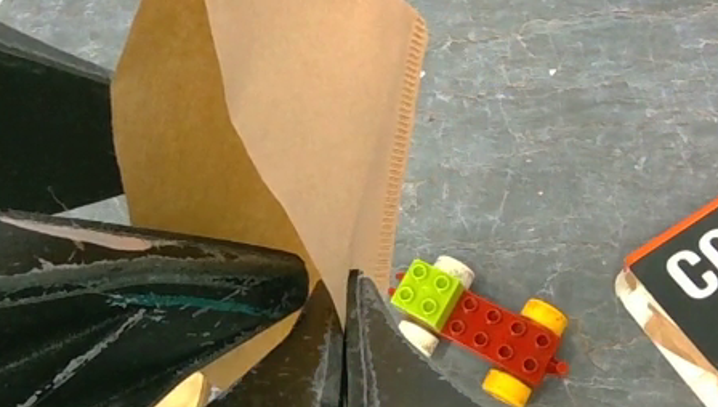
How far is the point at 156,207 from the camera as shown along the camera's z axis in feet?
0.41

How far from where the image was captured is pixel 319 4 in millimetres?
132

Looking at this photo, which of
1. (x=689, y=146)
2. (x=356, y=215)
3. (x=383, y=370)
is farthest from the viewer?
(x=689, y=146)

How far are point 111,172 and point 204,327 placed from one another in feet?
0.18

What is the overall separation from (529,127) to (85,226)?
1.403ft

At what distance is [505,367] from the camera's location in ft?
1.33

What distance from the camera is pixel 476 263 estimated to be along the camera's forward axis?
0.46m

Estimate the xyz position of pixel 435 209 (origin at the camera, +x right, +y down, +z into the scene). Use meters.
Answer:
(0.053, 0.004, 0.486)

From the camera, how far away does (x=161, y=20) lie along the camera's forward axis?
0.11m

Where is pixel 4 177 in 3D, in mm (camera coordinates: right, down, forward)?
(-72, -5, 139)

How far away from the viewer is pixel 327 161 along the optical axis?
5.23 inches

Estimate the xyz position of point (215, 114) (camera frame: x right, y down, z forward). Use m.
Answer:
(-0.024, -0.015, 0.115)

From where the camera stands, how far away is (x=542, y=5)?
0.53 metres

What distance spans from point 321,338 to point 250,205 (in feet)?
0.10

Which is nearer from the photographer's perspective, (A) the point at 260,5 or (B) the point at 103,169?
(A) the point at 260,5

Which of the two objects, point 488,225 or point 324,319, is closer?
point 324,319

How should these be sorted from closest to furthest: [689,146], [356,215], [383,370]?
[383,370] < [356,215] < [689,146]

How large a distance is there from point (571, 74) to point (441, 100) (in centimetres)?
9.5

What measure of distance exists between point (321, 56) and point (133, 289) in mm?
58

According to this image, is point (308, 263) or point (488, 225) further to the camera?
point (488, 225)

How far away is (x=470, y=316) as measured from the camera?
418 millimetres

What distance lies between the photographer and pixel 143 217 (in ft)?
0.42

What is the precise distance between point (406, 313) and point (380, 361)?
1.089 feet
